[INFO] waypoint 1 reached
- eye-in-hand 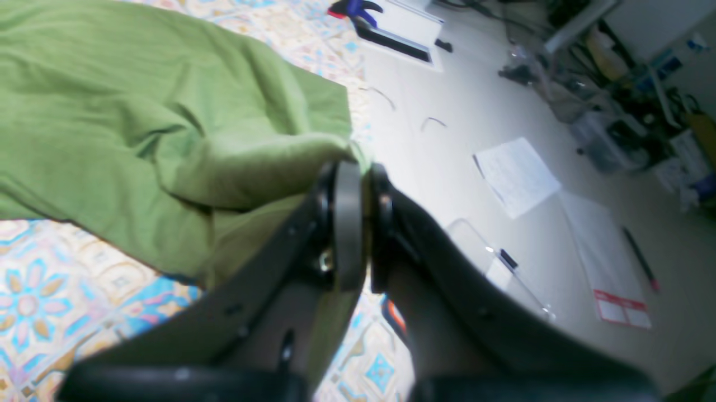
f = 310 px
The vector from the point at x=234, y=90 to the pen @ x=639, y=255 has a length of 86 cm.
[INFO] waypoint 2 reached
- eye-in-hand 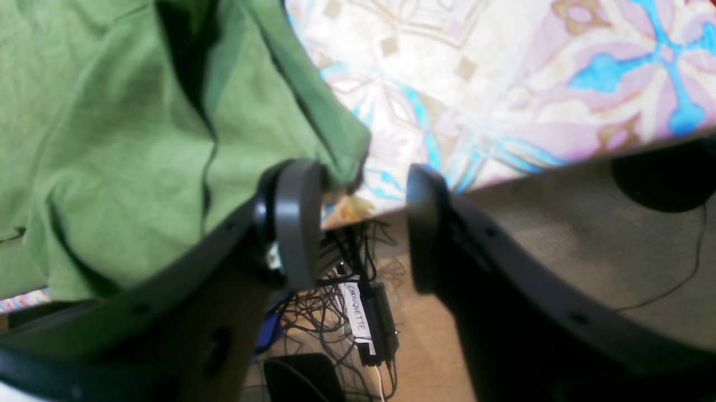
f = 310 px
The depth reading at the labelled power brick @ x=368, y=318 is 88 cm.
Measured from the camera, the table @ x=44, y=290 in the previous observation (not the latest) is 24 cm away.
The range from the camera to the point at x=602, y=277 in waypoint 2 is 71 cm.
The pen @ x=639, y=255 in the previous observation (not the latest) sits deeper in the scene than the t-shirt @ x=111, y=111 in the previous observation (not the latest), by 34 cm.
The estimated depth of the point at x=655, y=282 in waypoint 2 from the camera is 67 cm.
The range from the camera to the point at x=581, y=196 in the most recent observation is 70 cm.
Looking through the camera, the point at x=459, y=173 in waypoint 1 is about 53 cm away.
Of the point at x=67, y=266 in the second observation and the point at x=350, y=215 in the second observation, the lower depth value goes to the point at x=350, y=215 in the second observation.
